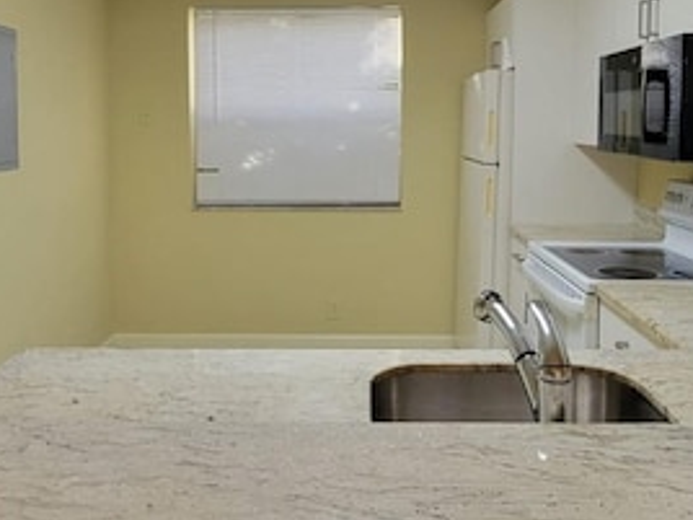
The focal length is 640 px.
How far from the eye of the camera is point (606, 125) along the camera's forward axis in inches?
104

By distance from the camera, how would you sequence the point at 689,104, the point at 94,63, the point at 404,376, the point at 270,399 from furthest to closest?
the point at 94,63
the point at 689,104
the point at 404,376
the point at 270,399

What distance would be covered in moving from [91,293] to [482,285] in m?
2.33

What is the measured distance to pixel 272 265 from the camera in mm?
4219

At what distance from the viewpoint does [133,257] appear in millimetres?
4265

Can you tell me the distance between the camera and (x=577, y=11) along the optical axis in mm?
2967

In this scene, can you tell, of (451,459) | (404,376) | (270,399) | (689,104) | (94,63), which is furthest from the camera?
(94,63)

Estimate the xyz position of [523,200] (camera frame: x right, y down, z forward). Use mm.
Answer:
(883, -323, 3137)

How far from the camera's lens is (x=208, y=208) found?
13.7 ft

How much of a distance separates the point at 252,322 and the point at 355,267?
76 cm

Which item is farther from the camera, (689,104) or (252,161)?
(252,161)

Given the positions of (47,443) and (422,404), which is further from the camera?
(422,404)

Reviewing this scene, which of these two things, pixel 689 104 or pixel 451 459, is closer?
pixel 451 459

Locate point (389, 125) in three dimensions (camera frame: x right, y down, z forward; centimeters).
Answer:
(28, -91, 404)

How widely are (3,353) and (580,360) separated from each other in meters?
2.64

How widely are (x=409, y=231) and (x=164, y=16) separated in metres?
2.10

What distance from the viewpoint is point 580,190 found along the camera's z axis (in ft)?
10.4

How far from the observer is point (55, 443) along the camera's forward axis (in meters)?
0.84

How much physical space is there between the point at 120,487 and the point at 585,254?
2.20 meters

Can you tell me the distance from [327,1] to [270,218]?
1.44m

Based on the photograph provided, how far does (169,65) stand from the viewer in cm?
396

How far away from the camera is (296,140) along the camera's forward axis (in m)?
4.09

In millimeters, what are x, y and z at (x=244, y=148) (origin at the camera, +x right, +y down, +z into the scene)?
(-668, -764, 4114)
